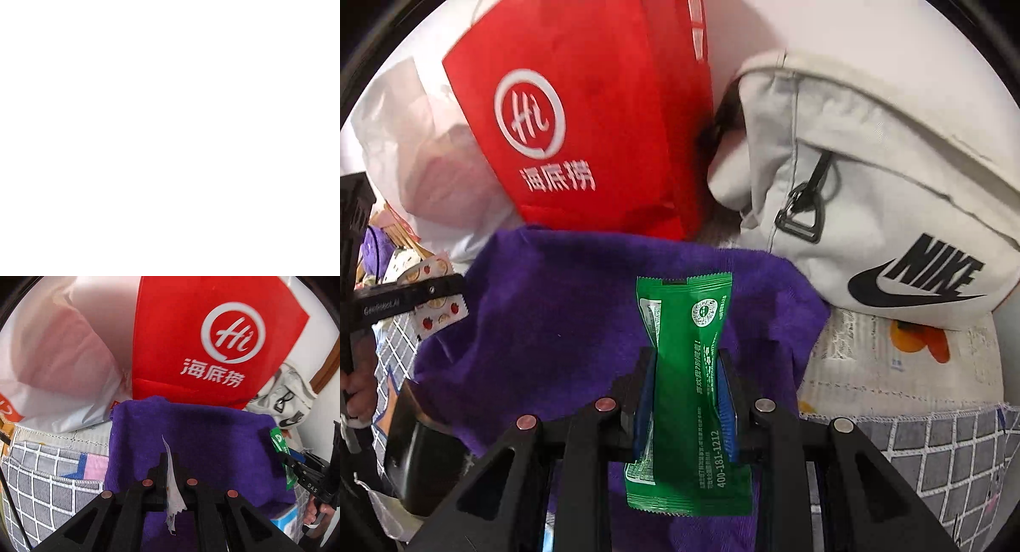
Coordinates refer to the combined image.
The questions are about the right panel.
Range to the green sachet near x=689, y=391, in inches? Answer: 4 inches
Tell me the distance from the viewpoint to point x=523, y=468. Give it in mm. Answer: 43 millimeters
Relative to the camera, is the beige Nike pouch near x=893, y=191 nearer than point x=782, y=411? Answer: no
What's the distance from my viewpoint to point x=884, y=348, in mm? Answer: 169 millimeters
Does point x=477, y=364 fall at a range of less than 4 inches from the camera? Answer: no
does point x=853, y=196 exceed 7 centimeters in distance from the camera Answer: yes
